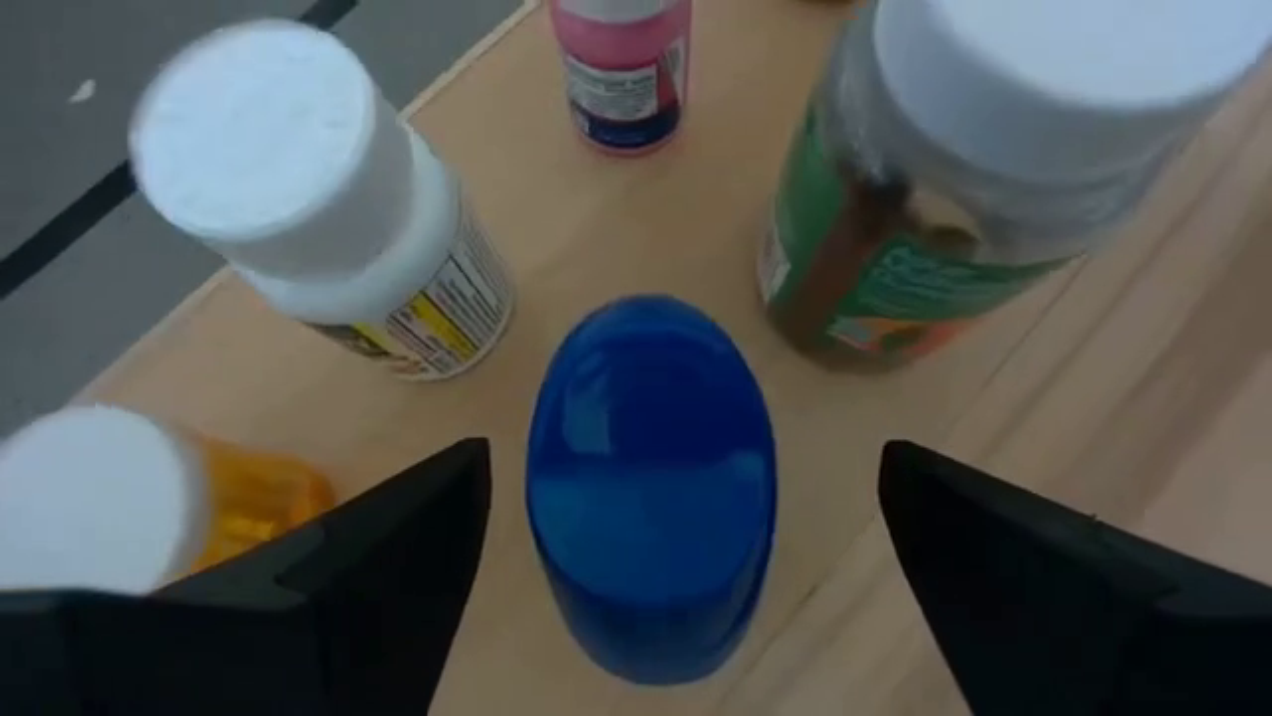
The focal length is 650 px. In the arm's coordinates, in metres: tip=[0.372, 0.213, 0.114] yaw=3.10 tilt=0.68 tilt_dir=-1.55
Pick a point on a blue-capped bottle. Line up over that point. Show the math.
Blue-capped bottle: pixel (650, 478)
Spot straight below the gripper: (699, 476)
Error right in the image ≈ -0.008 m
Error up in the image ≈ -0.003 m
Image right, in the arm's axes = (cos(yaw), sin(yaw)) = (cos(3.10), sin(3.10)) = (-0.999, 0.042)
Image up, in the arm's axes = (-sin(yaw), cos(yaw)) = (-0.042, -0.999)
Move = error right × image right + error up × image up = -0.008 × (-0.999, 0.042) + (-0.003) × (-0.042, -0.999) = (0.008, 0.003) m
Target = tip + move = (0.372, 0.213) + (0.008, 0.003) = (0.380, 0.216) m
Length of the move = √(0.008² + 0.003²) = 0.009 m
Lined up before the move (within 0.02 m)? 0.009 < 0.02, so yes
